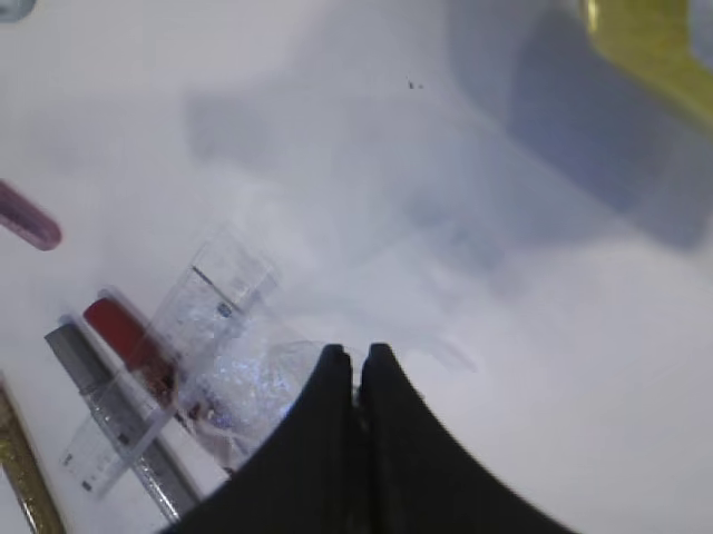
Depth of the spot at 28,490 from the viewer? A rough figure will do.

12 inches

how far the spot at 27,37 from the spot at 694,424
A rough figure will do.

10 inches

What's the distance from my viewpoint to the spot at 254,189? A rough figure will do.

8 inches

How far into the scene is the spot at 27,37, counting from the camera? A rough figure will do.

8 inches

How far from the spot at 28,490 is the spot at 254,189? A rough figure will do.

10 inches

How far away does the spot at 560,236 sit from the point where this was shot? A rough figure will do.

6 inches

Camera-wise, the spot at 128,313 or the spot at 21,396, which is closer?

the spot at 128,313

